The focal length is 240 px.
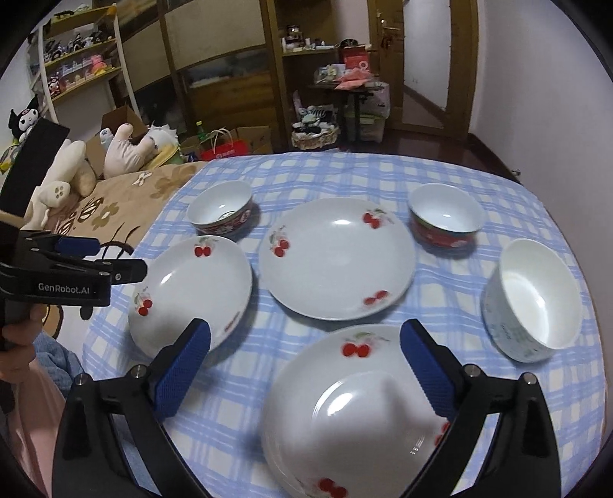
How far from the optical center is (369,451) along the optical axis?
0.488 ft

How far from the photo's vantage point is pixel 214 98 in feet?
4.133

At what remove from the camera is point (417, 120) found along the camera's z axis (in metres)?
1.681

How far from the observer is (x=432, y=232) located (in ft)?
0.849

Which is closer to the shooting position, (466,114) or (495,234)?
(495,234)

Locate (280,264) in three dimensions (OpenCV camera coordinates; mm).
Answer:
(-32, 13, 296)

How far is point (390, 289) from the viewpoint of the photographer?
0.807ft

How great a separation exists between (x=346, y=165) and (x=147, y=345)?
0.457 m

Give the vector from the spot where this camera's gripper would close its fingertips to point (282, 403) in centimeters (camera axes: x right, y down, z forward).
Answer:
(-2.1, 9.6, 5.0)

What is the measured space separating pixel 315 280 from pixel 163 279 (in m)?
0.224

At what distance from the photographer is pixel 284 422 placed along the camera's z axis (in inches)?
6.70

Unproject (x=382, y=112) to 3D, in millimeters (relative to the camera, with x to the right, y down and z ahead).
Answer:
(512, -939, 1311)

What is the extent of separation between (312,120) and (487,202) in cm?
116.1

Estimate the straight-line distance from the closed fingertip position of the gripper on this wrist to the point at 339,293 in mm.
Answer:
143

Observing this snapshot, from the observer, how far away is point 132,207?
1.595ft

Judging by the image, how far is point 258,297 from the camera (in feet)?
0.899

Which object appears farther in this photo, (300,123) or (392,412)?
(300,123)

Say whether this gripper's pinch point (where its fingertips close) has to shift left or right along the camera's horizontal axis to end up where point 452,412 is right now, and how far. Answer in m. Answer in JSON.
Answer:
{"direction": "right", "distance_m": 0.049}

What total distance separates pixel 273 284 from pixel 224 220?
0.394 ft

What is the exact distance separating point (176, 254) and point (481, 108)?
7.569ft

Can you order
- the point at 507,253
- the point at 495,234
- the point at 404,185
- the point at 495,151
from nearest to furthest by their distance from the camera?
the point at 507,253 → the point at 495,234 → the point at 404,185 → the point at 495,151

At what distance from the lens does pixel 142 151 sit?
2.388ft

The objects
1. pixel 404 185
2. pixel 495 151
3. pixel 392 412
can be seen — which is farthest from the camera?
pixel 495 151

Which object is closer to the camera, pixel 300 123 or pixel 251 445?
pixel 251 445

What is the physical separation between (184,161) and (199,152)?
5.23 inches

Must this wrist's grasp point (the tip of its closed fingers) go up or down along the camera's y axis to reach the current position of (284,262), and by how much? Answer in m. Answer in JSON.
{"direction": "up", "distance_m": 0.026}

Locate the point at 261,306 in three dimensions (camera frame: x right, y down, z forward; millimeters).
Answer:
(-51, 60, 266)
